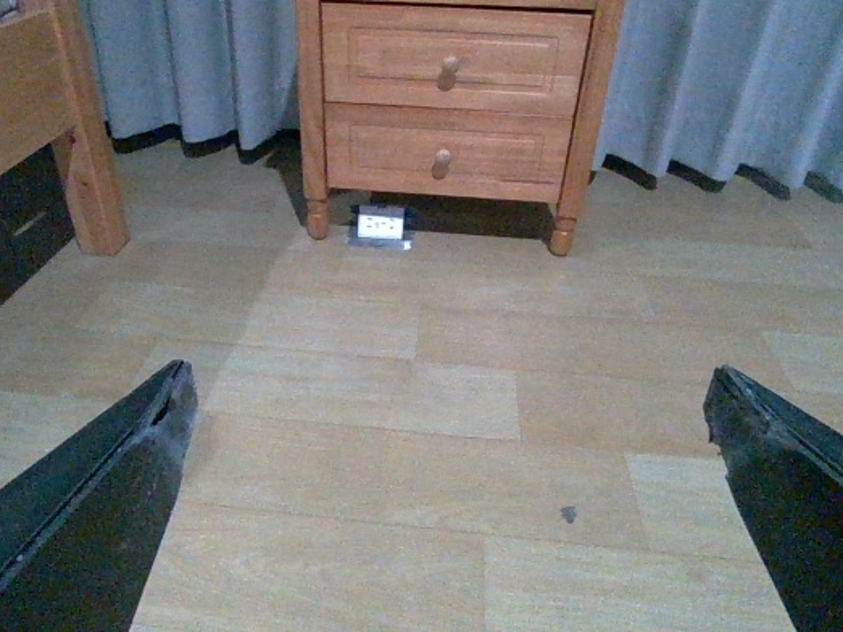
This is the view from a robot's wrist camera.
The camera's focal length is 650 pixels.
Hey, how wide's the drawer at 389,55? 5.4 inches.
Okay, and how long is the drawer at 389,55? 14.5 inches.
